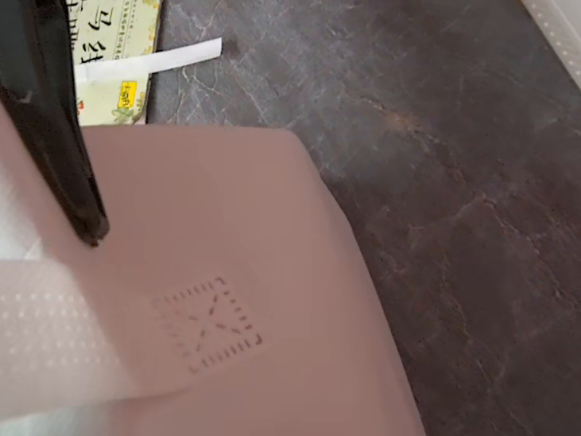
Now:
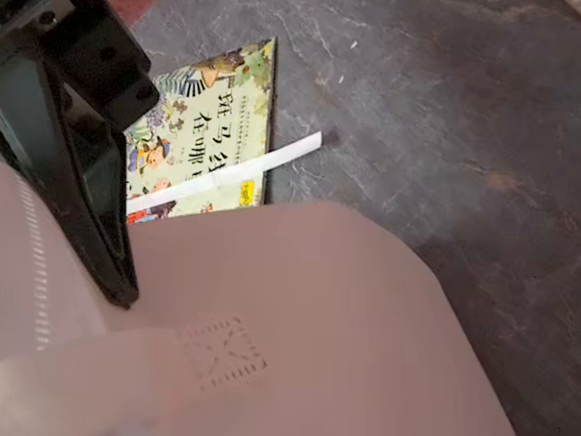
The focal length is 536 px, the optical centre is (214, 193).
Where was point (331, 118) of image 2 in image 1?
[231, 24]
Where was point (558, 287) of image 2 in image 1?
[438, 235]
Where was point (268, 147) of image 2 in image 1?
[156, 45]
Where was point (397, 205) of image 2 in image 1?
[294, 133]
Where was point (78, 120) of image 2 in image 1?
moved
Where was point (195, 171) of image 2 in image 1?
hidden
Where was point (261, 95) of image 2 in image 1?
out of view
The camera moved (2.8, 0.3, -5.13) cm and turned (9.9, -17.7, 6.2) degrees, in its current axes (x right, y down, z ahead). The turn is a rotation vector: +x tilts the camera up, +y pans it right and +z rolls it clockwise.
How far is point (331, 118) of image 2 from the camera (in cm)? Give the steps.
Match in image 1: (231, 24)
Lens distortion: small, but non-square pixels can throw off triangulation
Depth by eye ≈ 42.1 cm
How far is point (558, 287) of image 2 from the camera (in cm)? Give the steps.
Match in image 1: (438, 235)
Lens distortion: small, but non-square pixels can throw off triangulation
Depth by eye ≈ 29.8 cm
